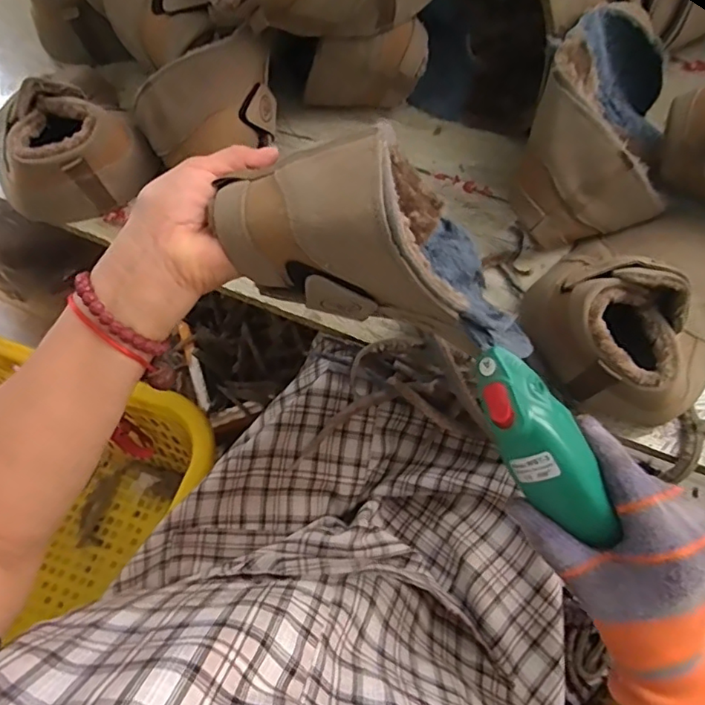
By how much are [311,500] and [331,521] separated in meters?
0.026

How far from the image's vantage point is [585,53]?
518 mm

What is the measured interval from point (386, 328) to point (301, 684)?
0.335 m

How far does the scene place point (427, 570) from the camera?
0.496 metres

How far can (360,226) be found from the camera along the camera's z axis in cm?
27.5

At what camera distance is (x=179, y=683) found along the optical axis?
0.213 meters

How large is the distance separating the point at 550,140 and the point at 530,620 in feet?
1.357

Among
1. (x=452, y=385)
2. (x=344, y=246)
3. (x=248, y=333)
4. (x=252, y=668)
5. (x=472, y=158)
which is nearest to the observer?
(x=252, y=668)

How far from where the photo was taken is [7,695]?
192mm

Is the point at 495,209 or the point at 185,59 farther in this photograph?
the point at 495,209

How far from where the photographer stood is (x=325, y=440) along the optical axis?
0.506 meters

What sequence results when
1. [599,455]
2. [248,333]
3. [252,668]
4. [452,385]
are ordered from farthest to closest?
1. [248,333]
2. [452,385]
3. [599,455]
4. [252,668]

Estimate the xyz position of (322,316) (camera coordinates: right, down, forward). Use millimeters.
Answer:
(-30, -35, 542)

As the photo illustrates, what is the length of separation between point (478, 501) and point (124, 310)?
0.351 m

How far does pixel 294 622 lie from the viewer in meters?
0.278

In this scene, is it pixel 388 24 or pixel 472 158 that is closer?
pixel 388 24

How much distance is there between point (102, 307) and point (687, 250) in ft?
1.706

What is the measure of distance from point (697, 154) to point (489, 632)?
0.470m

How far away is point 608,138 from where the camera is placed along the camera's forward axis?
1.614 ft

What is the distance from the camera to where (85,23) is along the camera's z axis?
0.627 metres

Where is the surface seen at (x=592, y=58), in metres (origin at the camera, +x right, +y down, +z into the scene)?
(0.230, -0.283, 0.529)

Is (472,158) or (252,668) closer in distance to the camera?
(252,668)

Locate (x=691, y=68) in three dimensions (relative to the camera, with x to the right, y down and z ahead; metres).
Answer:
(0.420, -0.352, 0.683)
